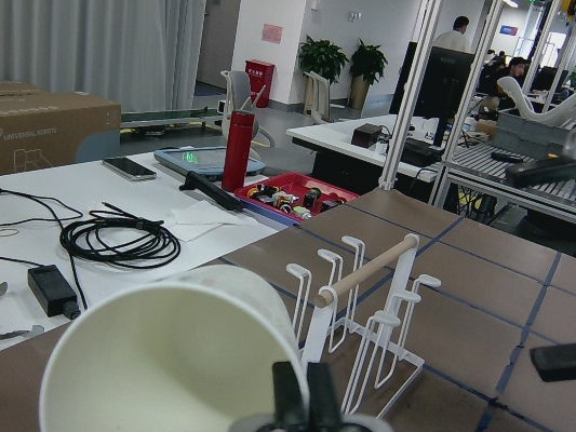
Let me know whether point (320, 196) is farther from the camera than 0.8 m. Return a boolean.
true
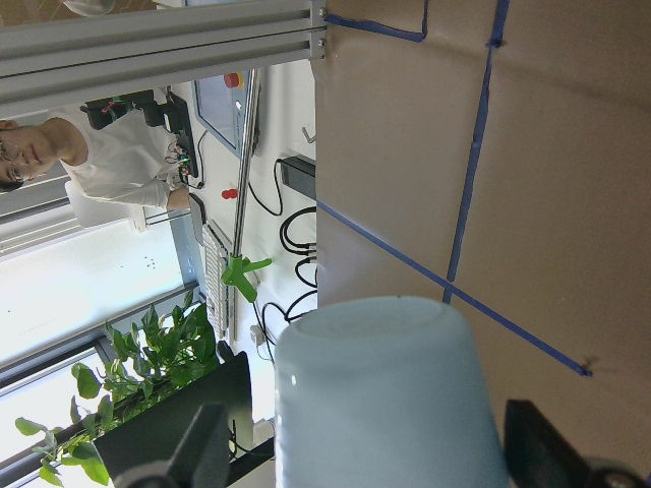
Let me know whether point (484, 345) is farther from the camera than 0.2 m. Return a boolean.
true
